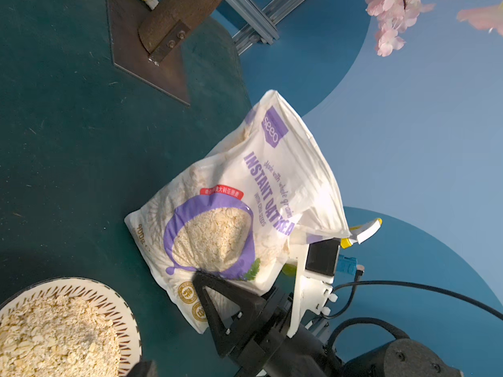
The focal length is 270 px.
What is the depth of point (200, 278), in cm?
26.7
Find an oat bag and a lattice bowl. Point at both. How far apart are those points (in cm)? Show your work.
Oat bag: pixel (256, 197), depth ≈ 23.2 cm
Lattice bowl: pixel (89, 290), depth ≈ 21.2 cm
Gap in the image plane ≈ 14.9 cm
Depth gap = 23.2 − 21.2 = 2.0 cm
Distance = √(gap in the image plane² + depth gap²) = √(14.9² + 2.0²) = 15.0 cm
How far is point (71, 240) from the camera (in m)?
0.256
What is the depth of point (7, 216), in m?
0.222
